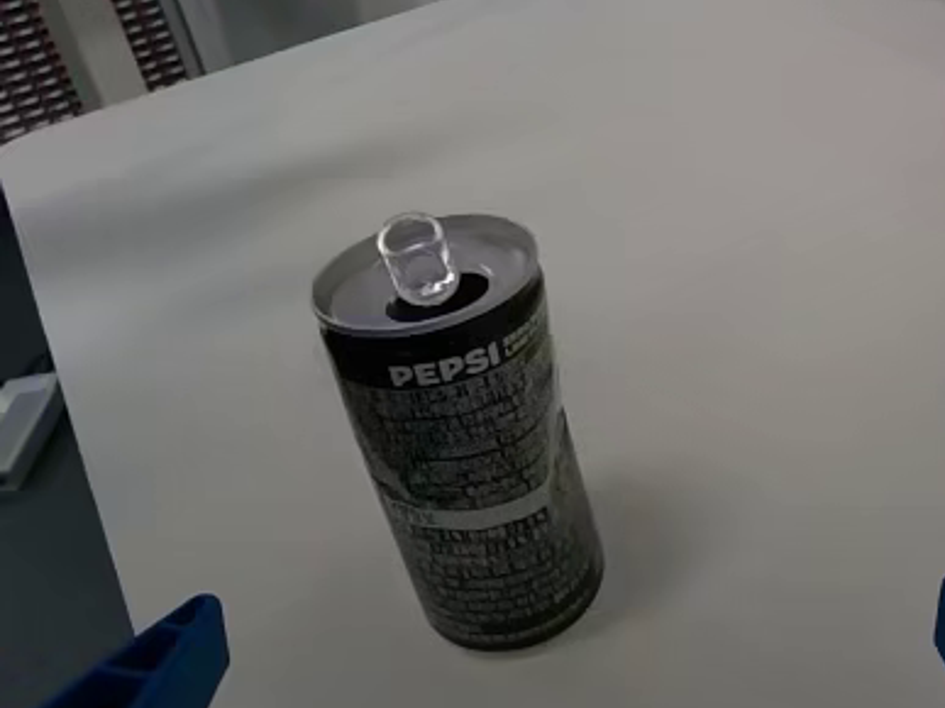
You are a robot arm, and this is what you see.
Query: From end to end, how long is the can at (465,435)? (in centimetres)
Result: 11.3 cm
Query: Teleop here, how wide is the can at (465,435) so I can set the jaws? (in centimetres)
Result: 4.7 cm
Query: What's the z-distance of the can at (465,435) from the camera? (in centimetres)
Result: 20.8 cm
